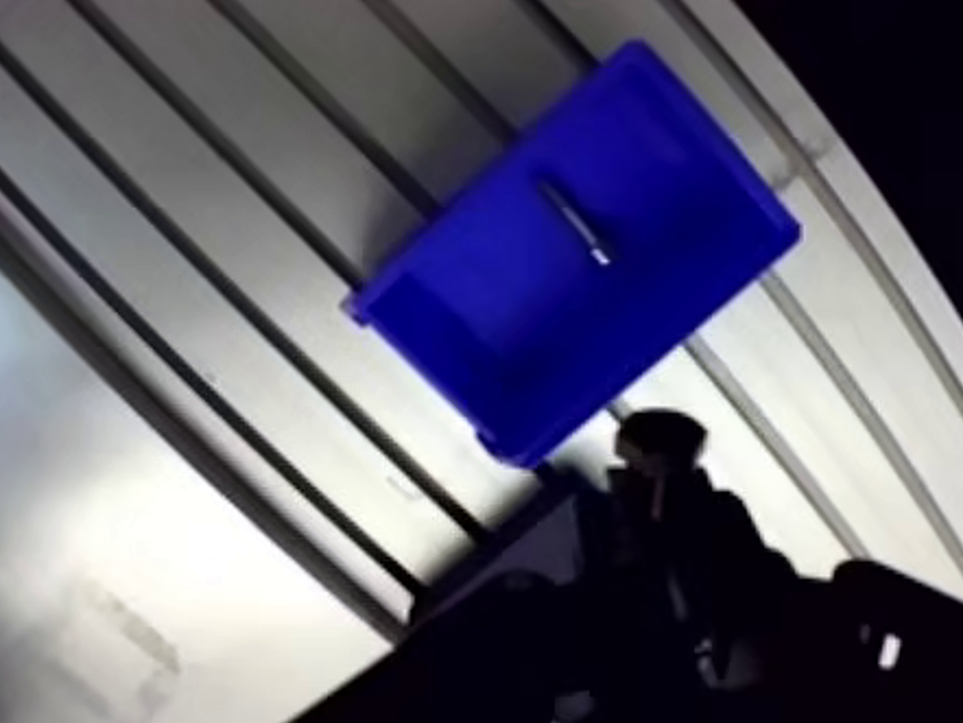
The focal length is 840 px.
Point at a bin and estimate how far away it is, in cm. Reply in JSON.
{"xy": [675, 204], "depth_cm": 37.8}
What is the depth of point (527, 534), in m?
0.416
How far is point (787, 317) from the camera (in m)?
0.407
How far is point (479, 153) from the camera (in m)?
0.373
